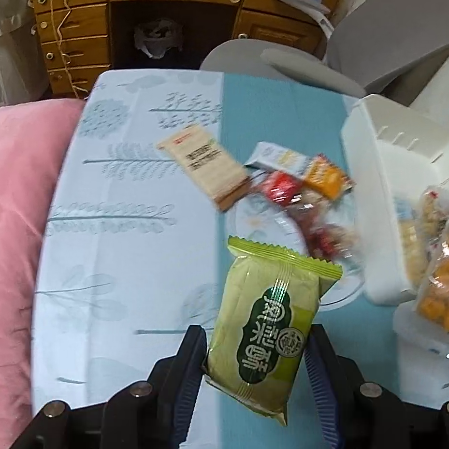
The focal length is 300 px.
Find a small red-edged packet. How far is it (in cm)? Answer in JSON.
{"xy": [281, 187], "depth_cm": 34.8}
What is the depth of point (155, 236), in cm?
32.8
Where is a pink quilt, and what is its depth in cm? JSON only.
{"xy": [15, 170], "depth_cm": 43.6}
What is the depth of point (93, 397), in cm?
25.2
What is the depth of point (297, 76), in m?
0.492
